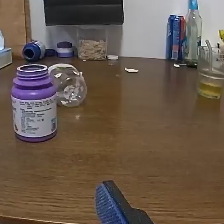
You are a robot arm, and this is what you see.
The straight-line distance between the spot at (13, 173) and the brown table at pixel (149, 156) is 177 mm.
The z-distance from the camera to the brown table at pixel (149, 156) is 345 mm.
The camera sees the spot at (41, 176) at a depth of 283 mm.
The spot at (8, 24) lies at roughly 825 mm from the camera.
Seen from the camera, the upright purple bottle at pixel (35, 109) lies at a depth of 331 mm.
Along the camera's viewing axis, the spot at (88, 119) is 437 mm out.
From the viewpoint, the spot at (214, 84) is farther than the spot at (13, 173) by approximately 293 mm.
